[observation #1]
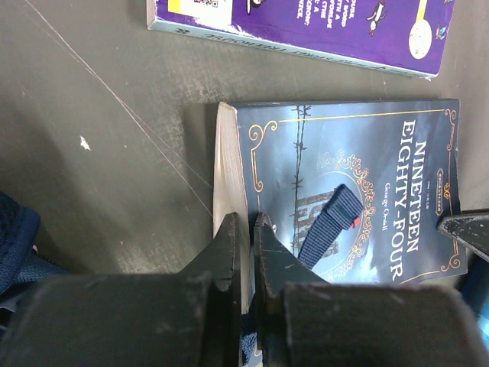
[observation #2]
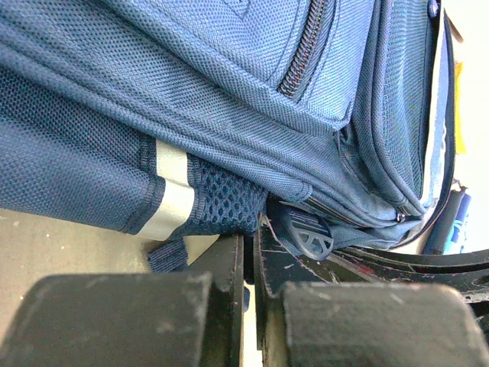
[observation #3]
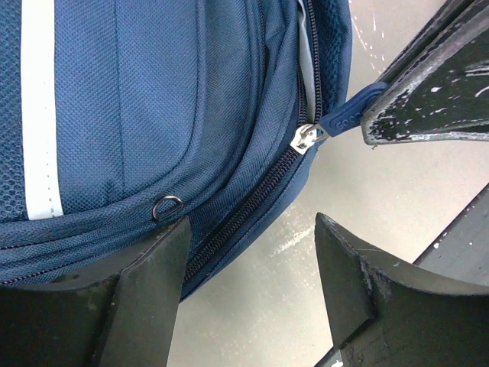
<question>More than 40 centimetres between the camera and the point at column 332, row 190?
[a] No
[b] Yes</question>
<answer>a</answer>
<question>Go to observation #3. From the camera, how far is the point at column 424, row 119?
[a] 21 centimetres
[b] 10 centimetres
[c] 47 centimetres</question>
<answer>b</answer>
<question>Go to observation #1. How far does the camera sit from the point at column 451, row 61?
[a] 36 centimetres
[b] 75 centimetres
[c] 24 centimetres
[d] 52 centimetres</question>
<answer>c</answer>
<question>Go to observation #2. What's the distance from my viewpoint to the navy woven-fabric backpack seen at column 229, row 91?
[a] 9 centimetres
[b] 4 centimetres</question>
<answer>a</answer>
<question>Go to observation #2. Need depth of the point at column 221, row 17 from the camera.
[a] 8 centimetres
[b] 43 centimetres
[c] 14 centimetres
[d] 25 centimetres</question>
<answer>a</answer>
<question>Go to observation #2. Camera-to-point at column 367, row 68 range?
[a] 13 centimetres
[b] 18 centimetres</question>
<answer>a</answer>
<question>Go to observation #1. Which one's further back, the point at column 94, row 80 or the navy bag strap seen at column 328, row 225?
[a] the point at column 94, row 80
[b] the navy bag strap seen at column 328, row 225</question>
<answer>b</answer>
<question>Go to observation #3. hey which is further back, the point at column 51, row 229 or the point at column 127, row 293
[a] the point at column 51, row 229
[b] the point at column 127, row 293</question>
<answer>a</answer>
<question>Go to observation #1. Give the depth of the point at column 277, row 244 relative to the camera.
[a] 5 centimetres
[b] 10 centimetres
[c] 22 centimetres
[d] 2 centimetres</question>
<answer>b</answer>
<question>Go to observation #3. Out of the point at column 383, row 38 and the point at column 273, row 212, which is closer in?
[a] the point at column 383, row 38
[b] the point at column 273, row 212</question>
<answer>b</answer>
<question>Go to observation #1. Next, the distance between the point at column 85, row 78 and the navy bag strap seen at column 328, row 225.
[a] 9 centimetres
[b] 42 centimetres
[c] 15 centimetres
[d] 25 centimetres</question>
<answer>c</answer>
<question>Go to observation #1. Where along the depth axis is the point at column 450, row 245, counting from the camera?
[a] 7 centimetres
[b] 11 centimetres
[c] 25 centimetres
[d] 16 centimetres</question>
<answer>c</answer>
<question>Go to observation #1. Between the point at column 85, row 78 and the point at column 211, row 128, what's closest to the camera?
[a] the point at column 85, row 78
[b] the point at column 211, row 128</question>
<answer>a</answer>
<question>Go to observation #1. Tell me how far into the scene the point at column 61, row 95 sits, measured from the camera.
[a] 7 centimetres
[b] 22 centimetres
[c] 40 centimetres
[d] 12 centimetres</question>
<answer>d</answer>
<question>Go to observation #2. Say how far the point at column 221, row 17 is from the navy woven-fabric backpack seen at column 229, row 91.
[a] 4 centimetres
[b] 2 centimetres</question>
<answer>b</answer>
